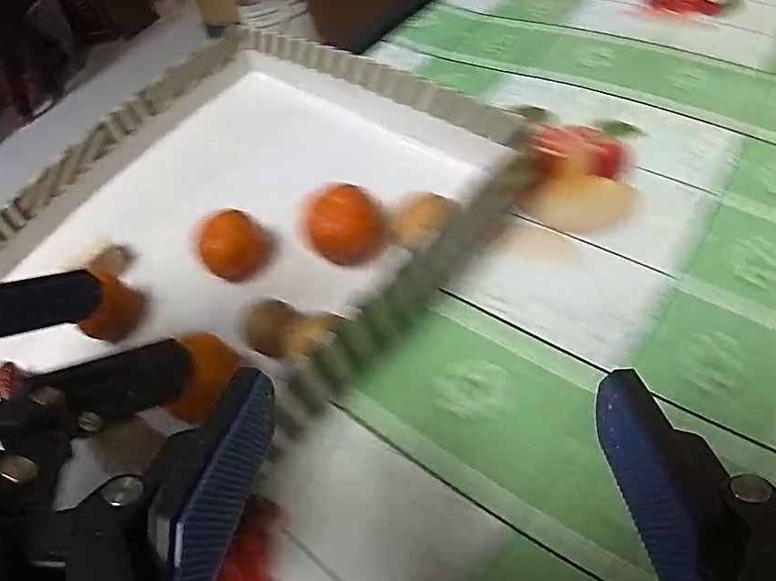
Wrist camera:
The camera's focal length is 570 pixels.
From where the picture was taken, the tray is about 32 centimeters away.
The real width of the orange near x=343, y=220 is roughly 3 centimeters.
